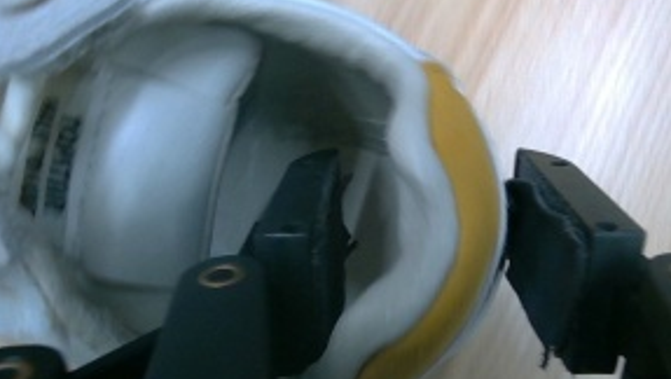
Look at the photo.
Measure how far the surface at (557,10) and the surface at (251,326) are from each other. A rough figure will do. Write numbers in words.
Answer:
one hundred twenty millimetres
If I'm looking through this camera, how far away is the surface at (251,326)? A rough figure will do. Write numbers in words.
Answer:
sixty-six millimetres
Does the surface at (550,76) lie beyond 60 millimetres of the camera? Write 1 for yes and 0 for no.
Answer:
1
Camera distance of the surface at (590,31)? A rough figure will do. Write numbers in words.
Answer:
one hundred thirty-three millimetres
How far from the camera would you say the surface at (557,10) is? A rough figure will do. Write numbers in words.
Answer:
one hundred thirty-five millimetres
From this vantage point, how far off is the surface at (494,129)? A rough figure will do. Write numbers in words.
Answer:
one hundred thirty-three millimetres
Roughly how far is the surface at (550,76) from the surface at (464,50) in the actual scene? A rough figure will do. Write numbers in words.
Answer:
twenty-five millimetres
